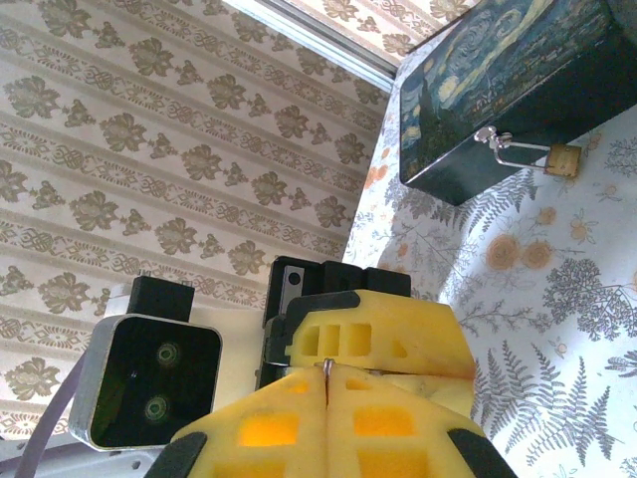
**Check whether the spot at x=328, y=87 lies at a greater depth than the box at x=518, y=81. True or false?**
true

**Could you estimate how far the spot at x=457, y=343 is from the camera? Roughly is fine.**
Looks like 0.11 m.

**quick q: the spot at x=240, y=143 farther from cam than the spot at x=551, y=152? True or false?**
true

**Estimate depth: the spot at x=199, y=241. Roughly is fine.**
It's about 0.71 m away.

